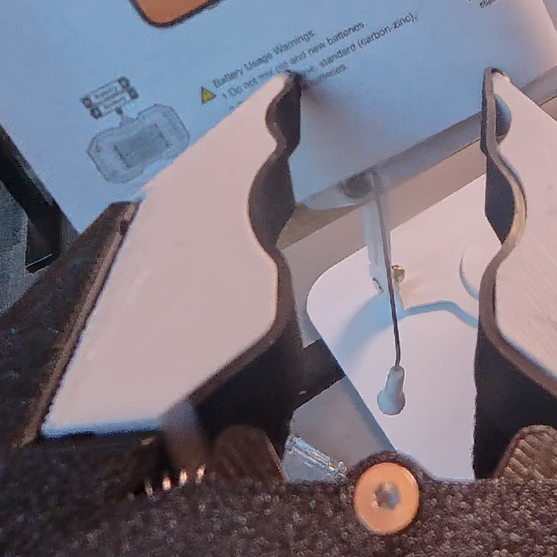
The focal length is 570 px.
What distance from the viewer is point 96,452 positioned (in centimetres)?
7.1

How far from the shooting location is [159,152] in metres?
0.148

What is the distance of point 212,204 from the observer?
3.82 inches

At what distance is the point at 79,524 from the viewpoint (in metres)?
0.066

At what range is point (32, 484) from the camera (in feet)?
0.229

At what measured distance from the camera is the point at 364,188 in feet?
0.546

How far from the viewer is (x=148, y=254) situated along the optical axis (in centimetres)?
9.1

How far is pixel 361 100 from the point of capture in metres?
0.143
